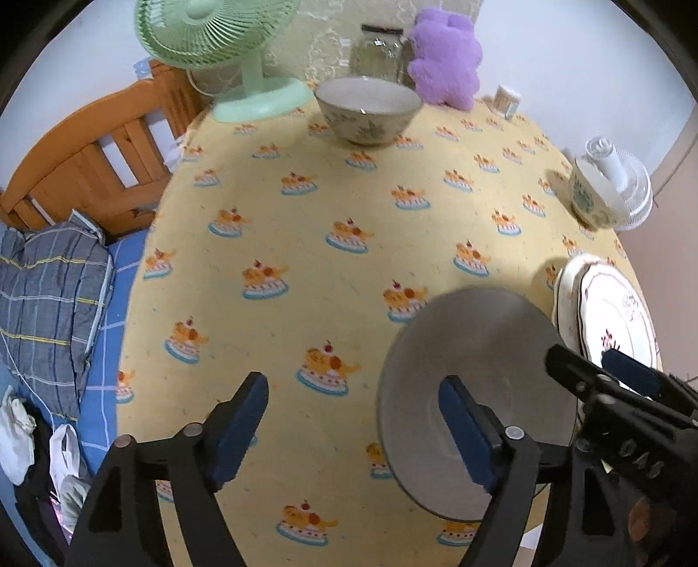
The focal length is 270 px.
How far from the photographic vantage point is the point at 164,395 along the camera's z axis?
16.1cm

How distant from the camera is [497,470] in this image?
0.057 metres

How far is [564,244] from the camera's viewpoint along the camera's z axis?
0.256 meters

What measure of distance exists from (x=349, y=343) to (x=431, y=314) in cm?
7.9

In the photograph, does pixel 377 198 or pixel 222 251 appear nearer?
pixel 222 251

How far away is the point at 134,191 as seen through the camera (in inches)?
19.57

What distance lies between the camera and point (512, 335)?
13.4 cm

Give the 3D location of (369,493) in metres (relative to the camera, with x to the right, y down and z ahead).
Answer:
(0.012, 0.128, 0.149)

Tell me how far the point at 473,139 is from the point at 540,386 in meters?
0.373

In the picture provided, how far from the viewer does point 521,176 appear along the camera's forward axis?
11.94 inches

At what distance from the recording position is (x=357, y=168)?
0.883 feet

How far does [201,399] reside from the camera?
6.48 inches

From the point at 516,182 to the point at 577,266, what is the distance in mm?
168

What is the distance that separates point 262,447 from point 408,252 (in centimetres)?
19.4

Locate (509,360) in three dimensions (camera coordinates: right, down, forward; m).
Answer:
(0.093, 0.033, 0.137)

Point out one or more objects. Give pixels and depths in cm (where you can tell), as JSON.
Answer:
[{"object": "table", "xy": [306, 196], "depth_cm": 24.6}, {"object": "grey dish", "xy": [481, 342]}]

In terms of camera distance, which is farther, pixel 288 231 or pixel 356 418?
pixel 288 231

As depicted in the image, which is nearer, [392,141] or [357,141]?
[357,141]
